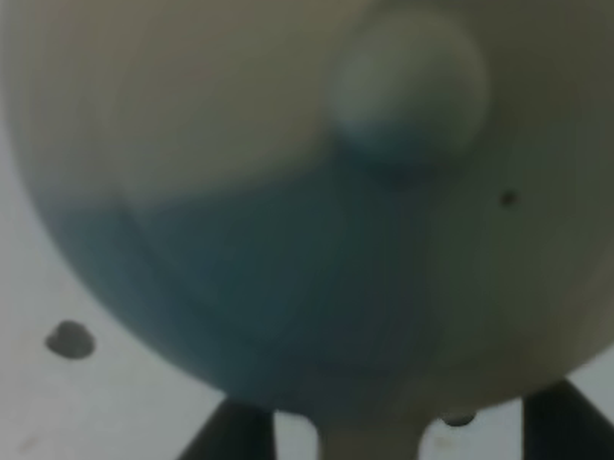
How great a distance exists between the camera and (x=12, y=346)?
0.577 feet

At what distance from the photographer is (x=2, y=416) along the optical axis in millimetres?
181

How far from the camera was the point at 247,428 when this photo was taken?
10.5 cm

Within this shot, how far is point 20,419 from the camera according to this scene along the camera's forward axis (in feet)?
0.593

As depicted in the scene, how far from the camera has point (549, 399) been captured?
0.353ft

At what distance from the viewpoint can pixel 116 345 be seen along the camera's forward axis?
0.174 meters

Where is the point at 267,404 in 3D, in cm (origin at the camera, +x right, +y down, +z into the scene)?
(-0.4, 2.0, 10.7)

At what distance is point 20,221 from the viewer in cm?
16.8

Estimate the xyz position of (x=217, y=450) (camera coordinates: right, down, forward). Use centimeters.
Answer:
(-0.9, 2.3, 10.1)

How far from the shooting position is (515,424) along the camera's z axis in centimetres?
17.5

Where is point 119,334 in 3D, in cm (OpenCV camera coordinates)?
(-3.4, 1.9, 17.4)

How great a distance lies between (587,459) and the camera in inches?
3.68
